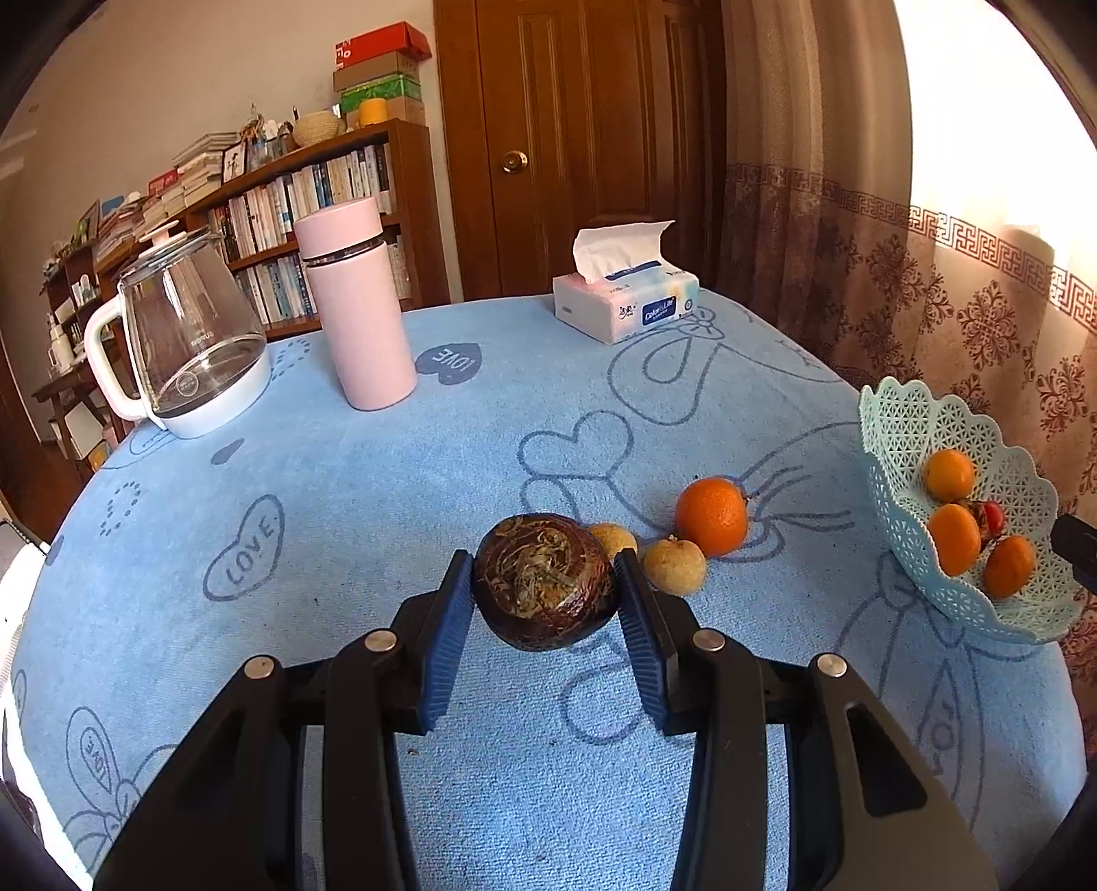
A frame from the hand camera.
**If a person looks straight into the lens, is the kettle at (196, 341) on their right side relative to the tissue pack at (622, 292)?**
yes

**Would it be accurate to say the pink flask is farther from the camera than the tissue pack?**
no

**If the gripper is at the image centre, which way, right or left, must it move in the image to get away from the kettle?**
right

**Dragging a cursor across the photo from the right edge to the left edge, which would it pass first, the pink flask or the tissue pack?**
the tissue pack

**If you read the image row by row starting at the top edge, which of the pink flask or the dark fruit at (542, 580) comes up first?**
the pink flask

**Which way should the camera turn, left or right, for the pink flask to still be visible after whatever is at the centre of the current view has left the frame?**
left

